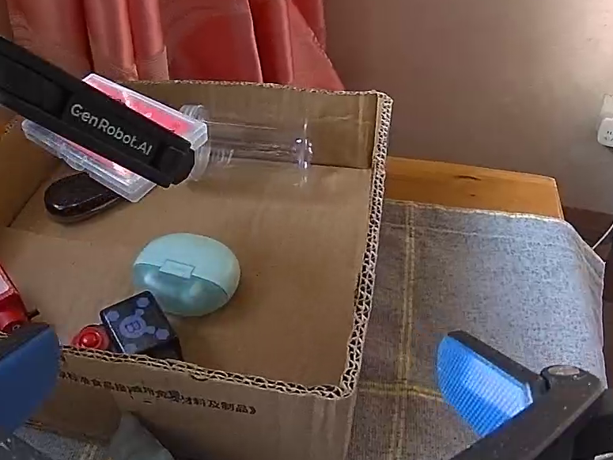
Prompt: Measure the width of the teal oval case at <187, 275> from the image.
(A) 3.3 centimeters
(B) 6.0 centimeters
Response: (B) 6.0 centimeters

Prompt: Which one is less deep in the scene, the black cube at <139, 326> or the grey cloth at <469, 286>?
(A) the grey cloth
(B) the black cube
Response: (B) the black cube

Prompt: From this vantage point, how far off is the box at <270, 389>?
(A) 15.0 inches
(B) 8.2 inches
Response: (B) 8.2 inches

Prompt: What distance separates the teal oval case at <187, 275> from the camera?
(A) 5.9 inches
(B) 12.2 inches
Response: (B) 12.2 inches

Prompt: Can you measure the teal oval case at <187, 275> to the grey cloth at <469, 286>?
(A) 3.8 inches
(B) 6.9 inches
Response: (B) 6.9 inches

